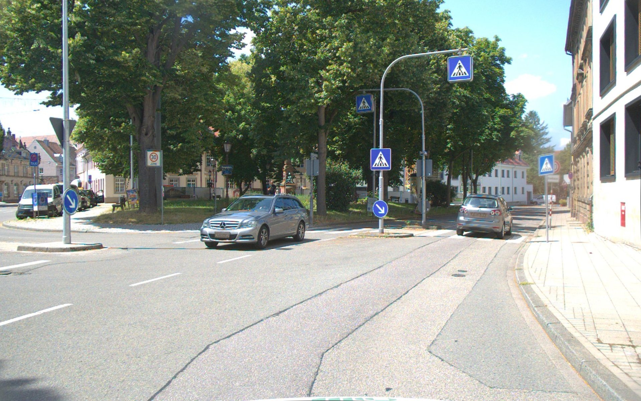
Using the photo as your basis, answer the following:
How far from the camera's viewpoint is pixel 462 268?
1145cm

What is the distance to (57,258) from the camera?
11881 millimetres

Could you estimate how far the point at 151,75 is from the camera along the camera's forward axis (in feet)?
74.8

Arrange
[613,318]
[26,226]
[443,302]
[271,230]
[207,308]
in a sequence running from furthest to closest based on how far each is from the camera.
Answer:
[26,226] → [271,230] → [443,302] → [207,308] → [613,318]

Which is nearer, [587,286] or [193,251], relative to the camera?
[587,286]

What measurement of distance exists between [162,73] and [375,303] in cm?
2033

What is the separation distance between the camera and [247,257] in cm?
1241

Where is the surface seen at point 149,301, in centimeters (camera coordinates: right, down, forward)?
(-244, 137, 747)

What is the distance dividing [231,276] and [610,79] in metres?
17.0

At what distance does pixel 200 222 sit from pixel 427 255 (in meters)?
12.8

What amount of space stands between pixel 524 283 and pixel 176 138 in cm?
2872

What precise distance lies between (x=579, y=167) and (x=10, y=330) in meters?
34.0

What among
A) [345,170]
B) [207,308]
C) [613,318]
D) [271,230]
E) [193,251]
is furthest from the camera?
[345,170]

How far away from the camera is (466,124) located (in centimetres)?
4461

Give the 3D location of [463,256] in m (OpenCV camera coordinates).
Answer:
(3.43, 1.41, 13.45)

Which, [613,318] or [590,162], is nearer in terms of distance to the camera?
[613,318]

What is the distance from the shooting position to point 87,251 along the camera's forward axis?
13.1 m

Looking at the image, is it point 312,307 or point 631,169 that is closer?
point 312,307

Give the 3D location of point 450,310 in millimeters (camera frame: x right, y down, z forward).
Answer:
(1691, 1461, 7288)

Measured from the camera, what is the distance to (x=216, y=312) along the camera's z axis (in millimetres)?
6848

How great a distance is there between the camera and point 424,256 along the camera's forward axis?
13113 millimetres

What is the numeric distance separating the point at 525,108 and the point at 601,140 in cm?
3470

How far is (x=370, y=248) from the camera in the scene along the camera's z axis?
568 inches
